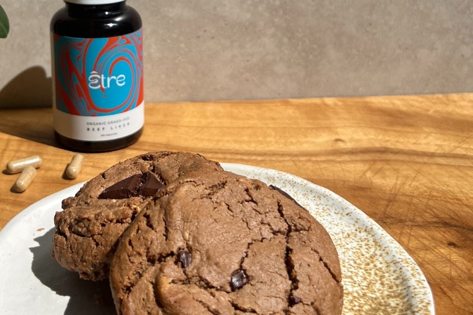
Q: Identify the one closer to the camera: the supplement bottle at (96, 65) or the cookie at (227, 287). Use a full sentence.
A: Between the supplement bottle at (96, 65) and the cookie at (227, 287), the lens is nearest to the cookie.
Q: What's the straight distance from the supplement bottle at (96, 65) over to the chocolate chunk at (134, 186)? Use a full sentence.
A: The vector from the supplement bottle at (96, 65) to the chocolate chunk at (134, 186) has a length of 14.7 centimeters.
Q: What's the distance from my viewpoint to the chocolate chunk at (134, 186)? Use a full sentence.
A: From the viewpoint of this photo, the chocolate chunk at (134, 186) is 49.4 centimeters away.
